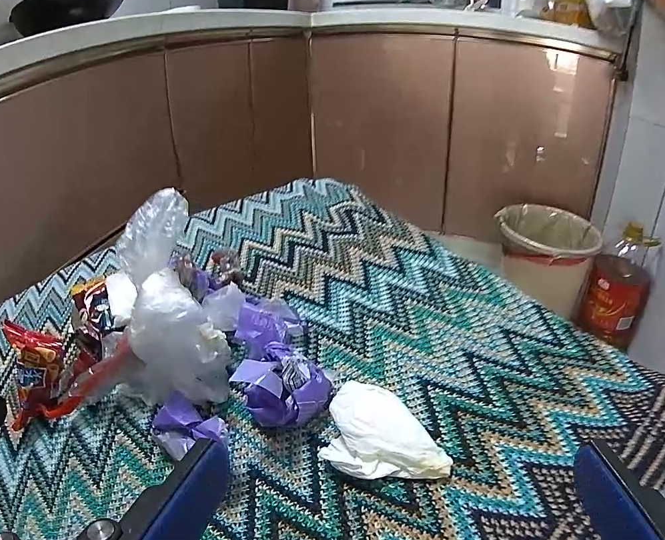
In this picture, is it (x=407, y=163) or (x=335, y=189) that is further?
(x=407, y=163)

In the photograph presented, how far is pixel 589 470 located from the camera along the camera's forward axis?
82 millimetres

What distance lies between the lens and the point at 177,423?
0.220 metres

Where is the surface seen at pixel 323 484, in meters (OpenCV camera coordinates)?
(-0.008, 0.119, 0.208)

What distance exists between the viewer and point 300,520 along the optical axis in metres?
0.189

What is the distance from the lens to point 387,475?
0.201 metres

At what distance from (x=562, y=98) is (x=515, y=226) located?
1.297 feet

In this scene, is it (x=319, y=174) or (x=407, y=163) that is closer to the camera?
(x=407, y=163)

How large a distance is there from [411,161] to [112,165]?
2.801 feet

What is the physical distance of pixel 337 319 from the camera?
332 millimetres

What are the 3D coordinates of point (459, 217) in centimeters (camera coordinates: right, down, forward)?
(39.0, -16.9, 122.5)

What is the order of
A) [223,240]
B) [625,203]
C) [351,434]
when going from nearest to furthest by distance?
[351,434]
[223,240]
[625,203]

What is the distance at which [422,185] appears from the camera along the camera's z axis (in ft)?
4.030

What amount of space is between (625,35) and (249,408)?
3.581 ft

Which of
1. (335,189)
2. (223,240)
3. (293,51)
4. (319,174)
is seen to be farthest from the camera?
(319,174)

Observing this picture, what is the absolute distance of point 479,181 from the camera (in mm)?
1141

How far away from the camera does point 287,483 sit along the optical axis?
0.689ft

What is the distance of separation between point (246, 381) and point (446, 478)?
12.3 cm

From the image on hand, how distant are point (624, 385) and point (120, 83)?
807mm

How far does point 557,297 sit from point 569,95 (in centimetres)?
56.3

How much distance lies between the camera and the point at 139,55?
0.616 meters

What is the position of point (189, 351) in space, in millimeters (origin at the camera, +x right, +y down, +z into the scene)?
(-86, 45, 230)

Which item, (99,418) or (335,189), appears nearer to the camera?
(99,418)
